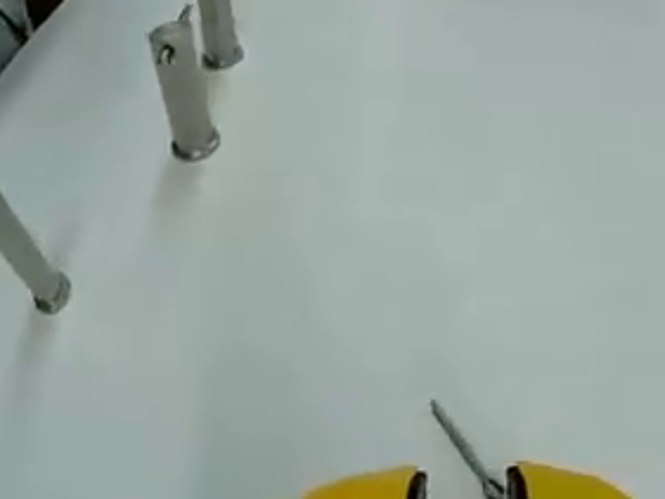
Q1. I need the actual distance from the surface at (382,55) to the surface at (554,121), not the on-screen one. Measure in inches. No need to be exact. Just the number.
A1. 4

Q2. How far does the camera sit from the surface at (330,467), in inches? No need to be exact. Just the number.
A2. 6

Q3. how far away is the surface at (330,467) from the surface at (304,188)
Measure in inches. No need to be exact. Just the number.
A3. 5

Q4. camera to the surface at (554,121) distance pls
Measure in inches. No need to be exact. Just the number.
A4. 10

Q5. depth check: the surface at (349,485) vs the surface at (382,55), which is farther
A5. surface at (382,55)

